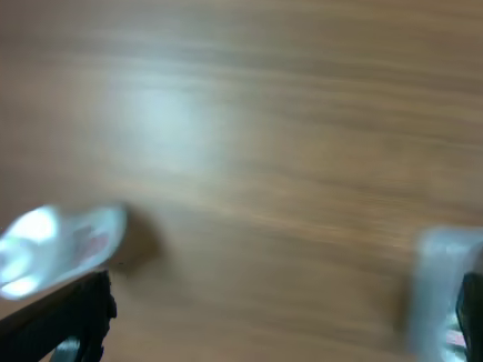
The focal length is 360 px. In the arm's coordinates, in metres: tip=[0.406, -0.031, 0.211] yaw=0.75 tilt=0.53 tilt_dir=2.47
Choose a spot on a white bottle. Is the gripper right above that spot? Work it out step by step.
White bottle: pixel (50, 247)
Spot straight below the gripper: (307, 218)
Gap right in the picture ≈ -0.166 m
Gap up in the picture ≈ -0.014 m
Picture right, in the arm's axes = (cos(yaw), sin(yaw)) = (cos(0.75), sin(0.75)) = (0.732, 0.682)
Picture up, in the arm's axes = (-sin(yaw), cos(yaw)) = (-0.682, 0.732)
Move = gap right × picture right + gap up × picture up = -0.166 × (0.732, 0.682) + (-0.014) × (-0.682, 0.732) = (-0.112, -0.123) m
New position = tip + move = (0.406, -0.031) + (-0.112, -0.123) = (0.294, -0.154) m
Distance to move = √((-0.112)² + (-0.123)²) = 0.166 m
Lined up (within 0.02 m)? 0.166 ≥ 0.02, so no
